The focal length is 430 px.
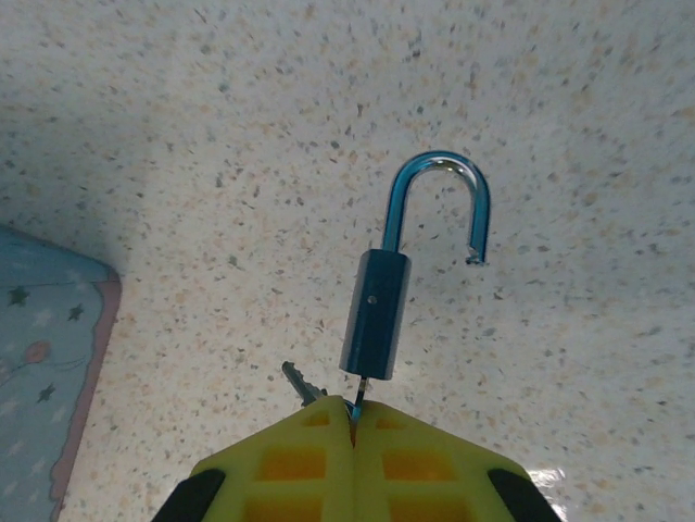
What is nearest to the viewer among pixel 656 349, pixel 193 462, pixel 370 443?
pixel 370 443

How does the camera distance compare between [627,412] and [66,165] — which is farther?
[66,165]

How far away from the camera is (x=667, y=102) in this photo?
13.9cm

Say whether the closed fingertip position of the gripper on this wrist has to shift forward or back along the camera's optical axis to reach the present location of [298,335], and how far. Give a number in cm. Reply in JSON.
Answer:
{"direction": "forward", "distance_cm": 6.9}

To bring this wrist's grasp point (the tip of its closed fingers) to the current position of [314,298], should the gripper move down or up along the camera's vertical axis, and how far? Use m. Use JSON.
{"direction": "up", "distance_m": 0.022}

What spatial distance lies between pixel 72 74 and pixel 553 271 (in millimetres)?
207

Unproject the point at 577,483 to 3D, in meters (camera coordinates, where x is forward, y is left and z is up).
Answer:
(0.145, -0.079, -0.075)

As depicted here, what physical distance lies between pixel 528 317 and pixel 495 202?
0.04 m

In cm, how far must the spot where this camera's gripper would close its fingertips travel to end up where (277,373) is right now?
7.6

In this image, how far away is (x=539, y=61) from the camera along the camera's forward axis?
0.15 m

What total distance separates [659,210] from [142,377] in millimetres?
201

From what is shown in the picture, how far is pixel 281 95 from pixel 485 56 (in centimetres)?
7.6

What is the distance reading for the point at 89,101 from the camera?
0.18 meters

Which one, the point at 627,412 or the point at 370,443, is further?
the point at 627,412

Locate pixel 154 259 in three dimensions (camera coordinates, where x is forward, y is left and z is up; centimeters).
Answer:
(17.1, 7.9, 0.2)

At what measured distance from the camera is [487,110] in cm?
14.9

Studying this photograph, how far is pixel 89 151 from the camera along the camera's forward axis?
0.18 meters

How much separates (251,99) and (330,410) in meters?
0.13

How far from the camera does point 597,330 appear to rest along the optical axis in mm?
144

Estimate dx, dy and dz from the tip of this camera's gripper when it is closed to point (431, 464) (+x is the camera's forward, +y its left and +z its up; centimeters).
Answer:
(-2.1, -1.3, 0.0)

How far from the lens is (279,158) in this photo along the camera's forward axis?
162mm

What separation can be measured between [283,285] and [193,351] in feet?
0.15

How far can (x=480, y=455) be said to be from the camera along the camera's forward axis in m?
0.07

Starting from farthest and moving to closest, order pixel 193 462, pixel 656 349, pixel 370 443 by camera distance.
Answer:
pixel 193 462
pixel 656 349
pixel 370 443

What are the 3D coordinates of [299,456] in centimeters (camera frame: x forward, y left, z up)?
(7.2, 0.9, -3.2)

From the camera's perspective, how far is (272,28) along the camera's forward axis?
0.16 metres

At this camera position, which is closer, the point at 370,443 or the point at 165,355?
the point at 370,443
